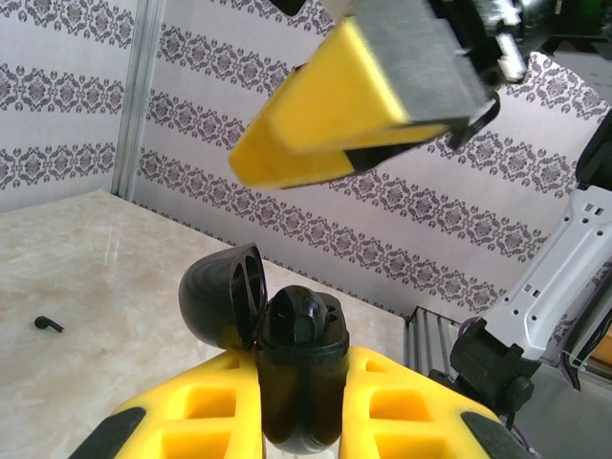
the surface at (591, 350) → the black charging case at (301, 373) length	33 inches
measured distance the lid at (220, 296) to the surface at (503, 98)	29 inches
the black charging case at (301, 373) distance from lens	3 inches
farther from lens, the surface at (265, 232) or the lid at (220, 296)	the surface at (265, 232)
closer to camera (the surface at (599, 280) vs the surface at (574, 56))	the surface at (574, 56)
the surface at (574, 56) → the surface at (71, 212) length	30 inches
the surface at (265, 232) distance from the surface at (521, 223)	20 inches
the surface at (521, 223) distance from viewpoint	27 inches
